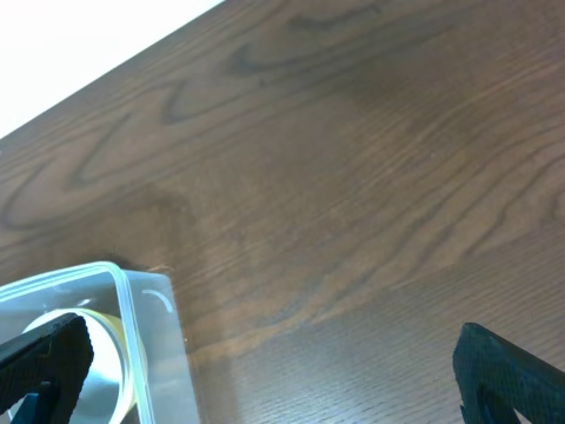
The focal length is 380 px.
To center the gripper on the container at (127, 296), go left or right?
left
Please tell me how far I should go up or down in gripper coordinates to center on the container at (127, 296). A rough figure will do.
down: 11 centimeters
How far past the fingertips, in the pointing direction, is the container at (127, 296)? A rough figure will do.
16 centimeters
